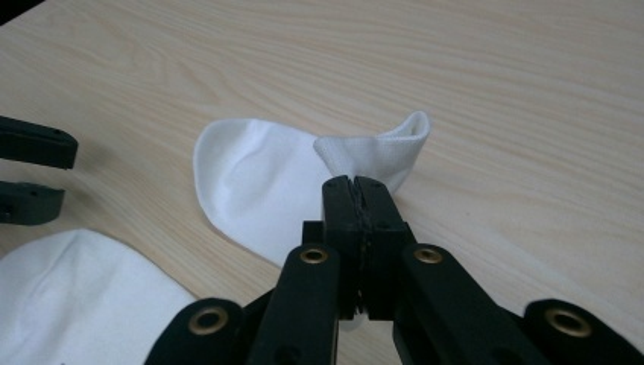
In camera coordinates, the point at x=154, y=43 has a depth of 11.6 inches.
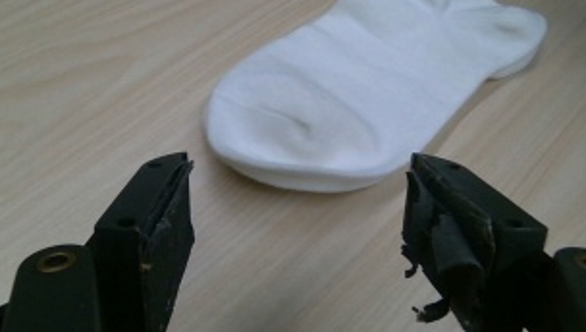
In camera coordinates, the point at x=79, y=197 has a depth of 5.9 inches.
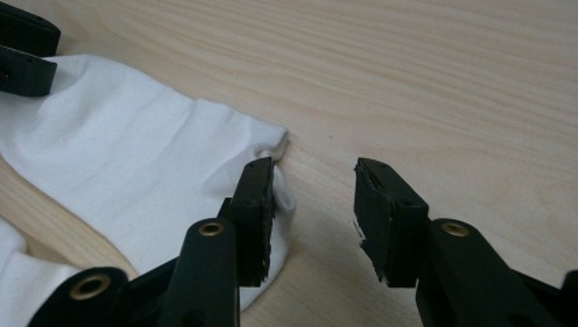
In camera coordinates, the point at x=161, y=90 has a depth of 6.7 inches.
